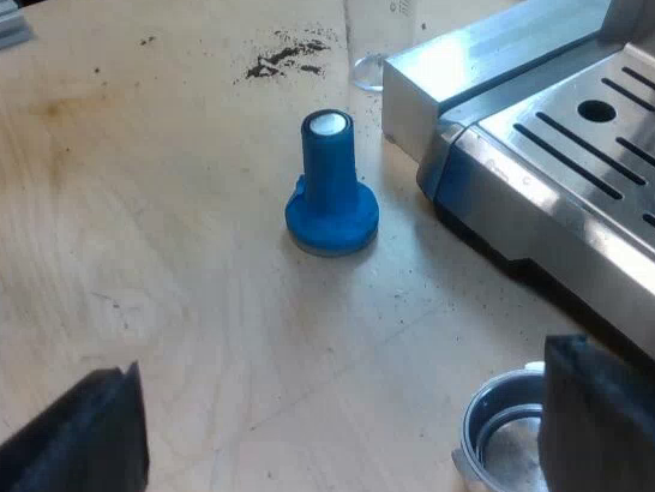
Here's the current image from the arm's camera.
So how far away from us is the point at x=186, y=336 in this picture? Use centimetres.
The depth is 35.7 centimetres.

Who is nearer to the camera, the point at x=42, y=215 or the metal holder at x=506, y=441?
The metal holder at x=506, y=441 is closer.

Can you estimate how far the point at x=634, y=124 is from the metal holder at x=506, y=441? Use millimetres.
It comes to 174 millimetres.

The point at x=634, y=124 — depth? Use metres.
0.365 metres or so.

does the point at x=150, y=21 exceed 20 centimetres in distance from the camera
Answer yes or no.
yes

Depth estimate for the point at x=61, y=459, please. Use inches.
I'd say 3.3 inches.

